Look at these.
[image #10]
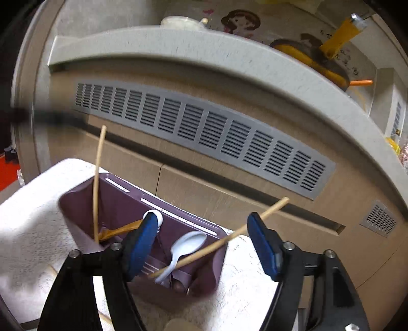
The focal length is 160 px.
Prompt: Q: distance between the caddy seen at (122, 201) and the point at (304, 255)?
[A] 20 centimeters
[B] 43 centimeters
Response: [A] 20 centimeters

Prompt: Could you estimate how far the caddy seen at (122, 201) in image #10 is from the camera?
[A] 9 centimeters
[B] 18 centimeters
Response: [B] 18 centimeters

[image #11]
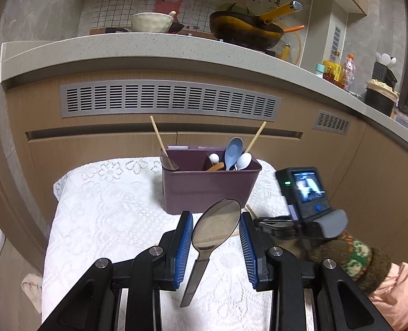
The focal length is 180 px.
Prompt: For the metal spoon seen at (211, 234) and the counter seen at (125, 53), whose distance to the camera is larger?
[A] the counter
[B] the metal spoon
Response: [A] the counter

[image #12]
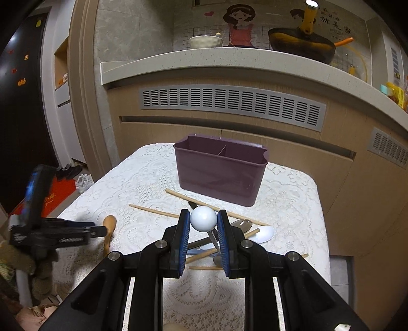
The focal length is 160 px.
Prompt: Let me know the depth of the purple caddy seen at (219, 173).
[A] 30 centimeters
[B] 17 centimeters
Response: [A] 30 centimeters

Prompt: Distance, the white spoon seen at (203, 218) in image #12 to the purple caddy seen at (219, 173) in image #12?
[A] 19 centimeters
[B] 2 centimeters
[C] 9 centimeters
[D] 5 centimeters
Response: [A] 19 centimeters

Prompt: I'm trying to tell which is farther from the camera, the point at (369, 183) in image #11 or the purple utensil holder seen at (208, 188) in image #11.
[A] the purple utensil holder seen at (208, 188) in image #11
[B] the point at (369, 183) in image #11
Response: [B] the point at (369, 183) in image #11

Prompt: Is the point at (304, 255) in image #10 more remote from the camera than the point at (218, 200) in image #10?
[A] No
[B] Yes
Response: [A] No

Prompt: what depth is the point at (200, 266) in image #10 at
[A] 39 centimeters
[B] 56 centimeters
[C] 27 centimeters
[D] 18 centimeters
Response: [D] 18 centimeters

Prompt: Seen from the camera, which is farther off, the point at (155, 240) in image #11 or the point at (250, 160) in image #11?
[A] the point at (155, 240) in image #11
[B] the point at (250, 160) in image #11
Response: [B] the point at (250, 160) in image #11

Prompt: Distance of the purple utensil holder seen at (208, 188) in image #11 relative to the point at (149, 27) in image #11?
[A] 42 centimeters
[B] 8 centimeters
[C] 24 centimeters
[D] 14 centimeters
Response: [A] 42 centimeters

